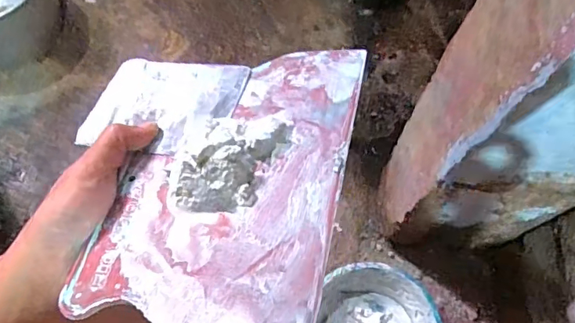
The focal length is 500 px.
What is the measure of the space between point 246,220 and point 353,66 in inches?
4.94

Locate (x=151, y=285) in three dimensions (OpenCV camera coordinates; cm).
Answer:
(-7.1, 6.5, 25.5)

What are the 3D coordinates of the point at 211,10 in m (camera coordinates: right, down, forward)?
(-0.156, -0.304, 1.042)

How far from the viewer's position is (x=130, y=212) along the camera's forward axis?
0.954 ft

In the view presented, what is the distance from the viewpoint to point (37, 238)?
0.28 meters

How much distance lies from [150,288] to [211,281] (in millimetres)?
33

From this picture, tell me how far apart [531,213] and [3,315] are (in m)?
0.58

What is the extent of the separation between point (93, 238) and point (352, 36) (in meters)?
0.85

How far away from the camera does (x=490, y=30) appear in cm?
43.1

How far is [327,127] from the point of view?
0.29 m

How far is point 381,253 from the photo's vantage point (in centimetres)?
82.4

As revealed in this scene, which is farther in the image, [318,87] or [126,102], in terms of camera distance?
[126,102]

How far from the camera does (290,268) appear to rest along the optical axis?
240 mm

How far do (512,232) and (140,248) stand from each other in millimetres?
586

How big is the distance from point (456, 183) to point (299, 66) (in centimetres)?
29.1

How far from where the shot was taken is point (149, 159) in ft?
1.04

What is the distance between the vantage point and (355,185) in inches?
33.38

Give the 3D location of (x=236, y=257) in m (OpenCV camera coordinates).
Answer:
(-0.026, 0.050, 0.252)

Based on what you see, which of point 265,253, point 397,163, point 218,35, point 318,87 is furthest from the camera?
point 218,35

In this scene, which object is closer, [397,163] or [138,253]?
[138,253]

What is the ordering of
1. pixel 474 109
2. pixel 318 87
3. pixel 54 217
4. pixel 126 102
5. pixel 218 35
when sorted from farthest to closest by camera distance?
pixel 218 35 > pixel 474 109 > pixel 126 102 > pixel 318 87 > pixel 54 217

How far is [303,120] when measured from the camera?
30.3 cm

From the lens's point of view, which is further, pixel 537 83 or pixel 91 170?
pixel 537 83
